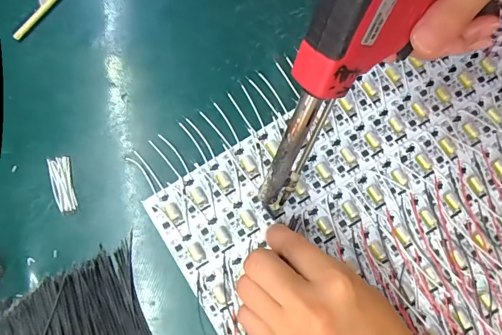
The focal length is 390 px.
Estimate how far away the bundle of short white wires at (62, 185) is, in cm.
29.8
